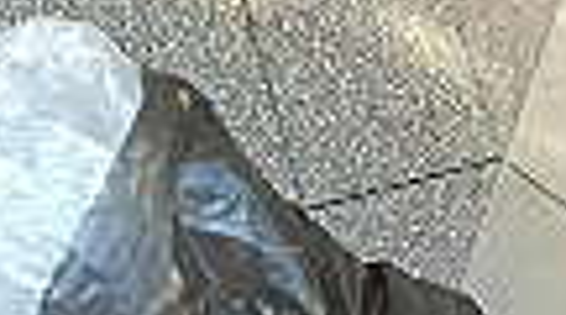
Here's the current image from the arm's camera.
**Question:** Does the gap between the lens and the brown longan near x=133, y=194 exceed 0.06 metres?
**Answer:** not in this picture

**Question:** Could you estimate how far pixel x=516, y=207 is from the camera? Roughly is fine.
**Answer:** 1.21 metres

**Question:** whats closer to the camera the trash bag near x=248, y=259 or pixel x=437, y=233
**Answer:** the trash bag near x=248, y=259

